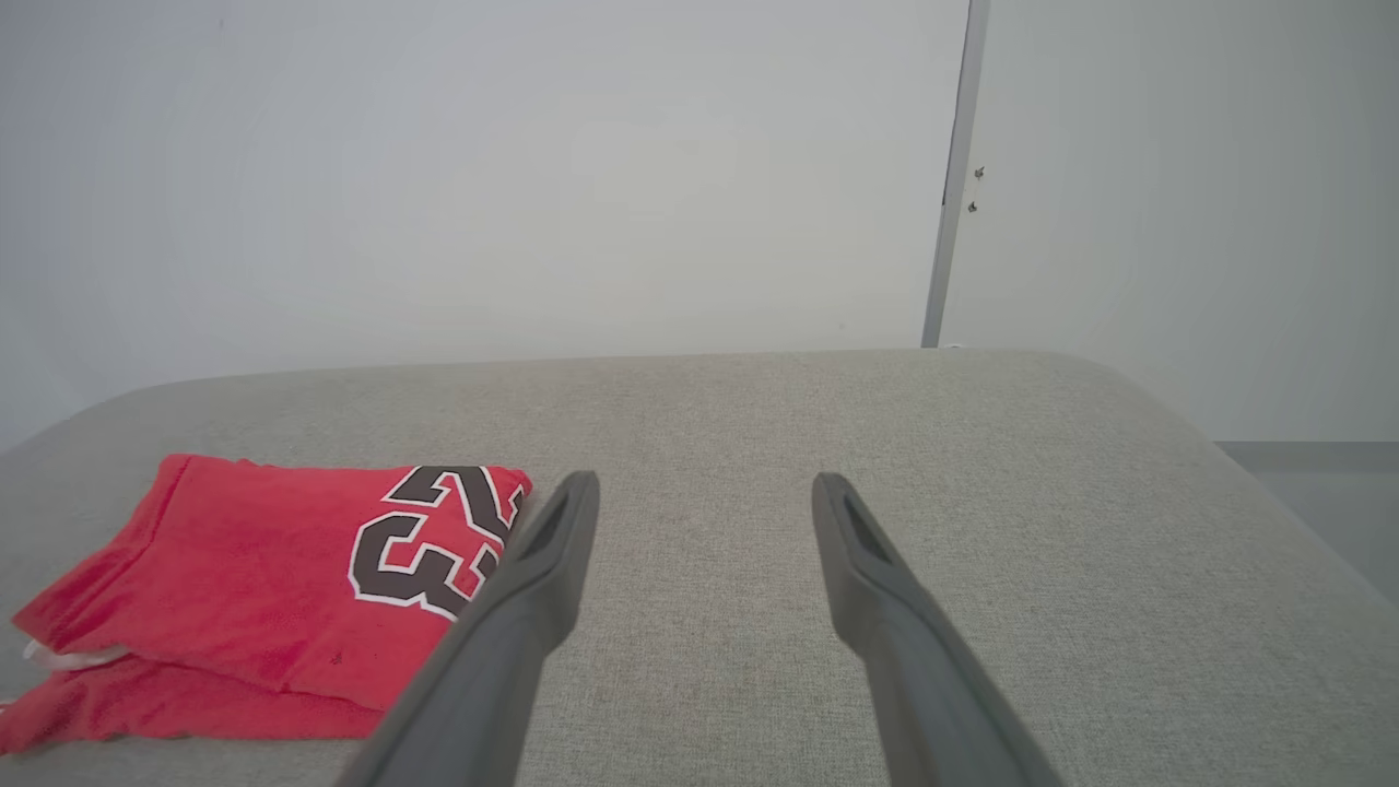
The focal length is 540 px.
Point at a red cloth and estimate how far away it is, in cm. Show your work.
Pixel: (279, 586)
Edge pixels: (258, 465), (271, 737)
Apparent size = sqrt((271 - 258)^2 + (737 - 465)^2) = 272 px
Real size: about 13.6 cm
Distance from the camera = focal length * real size / apparent size = 540 * 13.6 / 272 = 27.0 cm
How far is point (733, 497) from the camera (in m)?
0.313
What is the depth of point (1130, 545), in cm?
26.9
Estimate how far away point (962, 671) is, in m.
0.064
